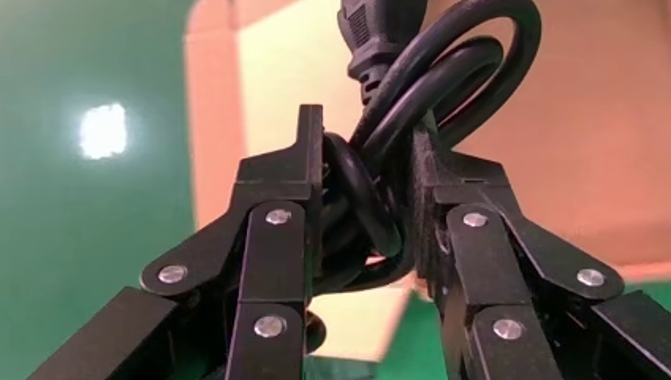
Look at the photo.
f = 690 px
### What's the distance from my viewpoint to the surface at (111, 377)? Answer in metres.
Looks like 0.09 m.

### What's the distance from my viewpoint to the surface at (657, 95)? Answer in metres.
Looks like 0.41 m.

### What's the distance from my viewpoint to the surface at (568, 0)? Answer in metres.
Looks like 0.44 m.

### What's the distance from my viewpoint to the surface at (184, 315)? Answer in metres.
Looks like 0.11 m.

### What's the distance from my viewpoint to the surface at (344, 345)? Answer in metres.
Looks like 0.45 m.

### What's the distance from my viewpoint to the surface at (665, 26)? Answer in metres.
Looks like 0.41 m.

